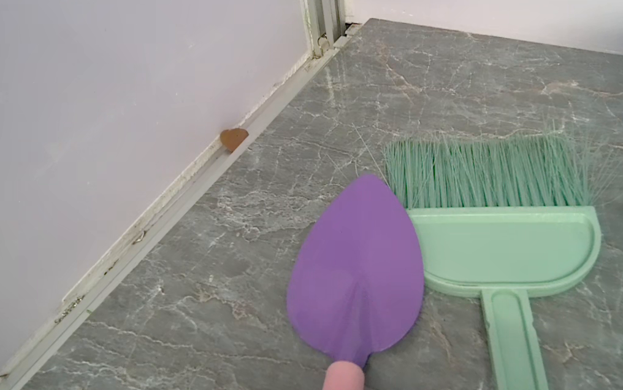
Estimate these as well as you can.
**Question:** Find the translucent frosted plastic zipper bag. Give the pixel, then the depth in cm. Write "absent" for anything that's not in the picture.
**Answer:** absent

**Question:** Does this frame include the purple trowel?
**Answer:** yep

